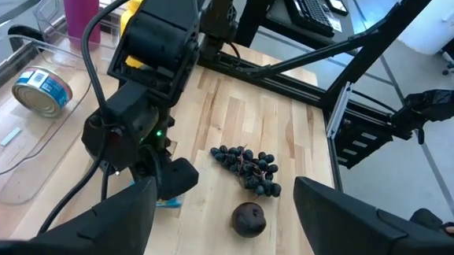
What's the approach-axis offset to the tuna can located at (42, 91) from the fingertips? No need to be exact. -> About 32 cm
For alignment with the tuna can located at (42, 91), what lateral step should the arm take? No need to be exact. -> Left: 28 cm
